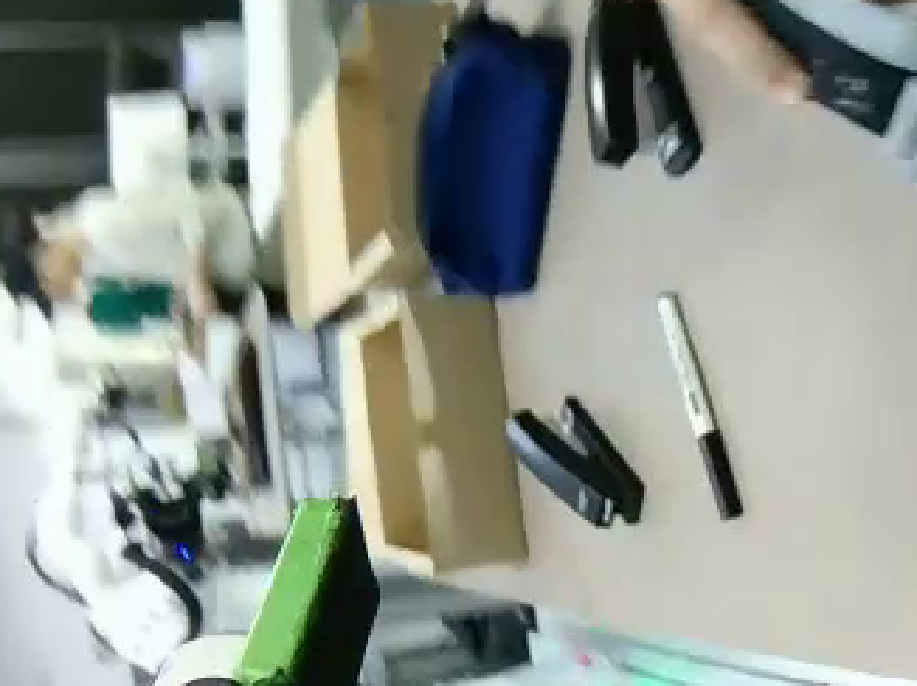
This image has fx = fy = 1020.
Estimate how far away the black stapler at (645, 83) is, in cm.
61.4
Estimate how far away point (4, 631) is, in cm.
472.3
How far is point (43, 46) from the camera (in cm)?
555.7
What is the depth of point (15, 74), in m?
5.498
